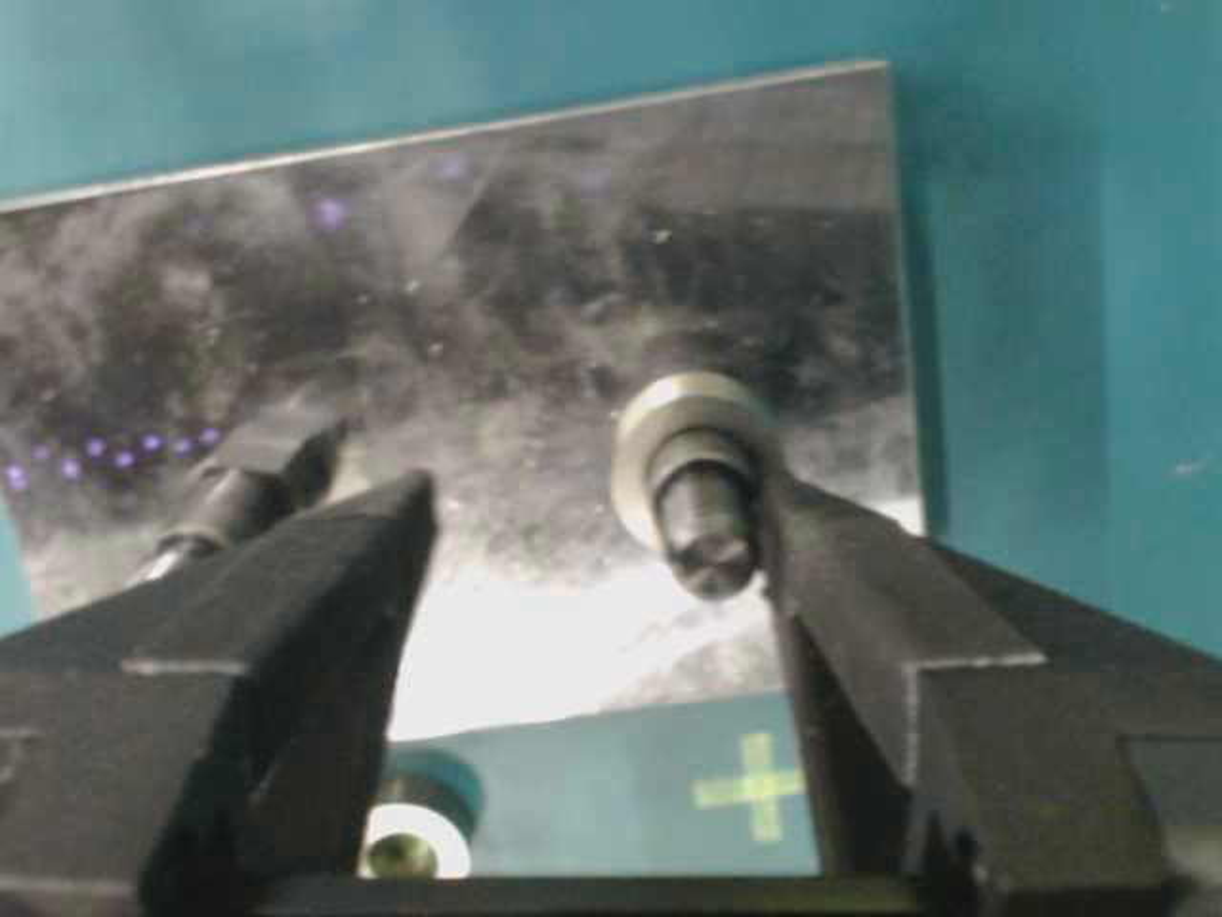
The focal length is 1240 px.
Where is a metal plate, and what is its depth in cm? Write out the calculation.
Location: (478, 287)
Endpoints: (424, 138), (504, 721)
Size in the image = sqrt((504 - 424)**2 + (721 - 138)**2) = 588 px
Physical size ~ 9.9 cm
Distance = focal length * physical size / size in the image = 1240 * 9.9 / 588 = 20.9 cm
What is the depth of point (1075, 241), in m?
0.215
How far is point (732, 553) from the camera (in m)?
0.147
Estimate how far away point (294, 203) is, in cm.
19.1
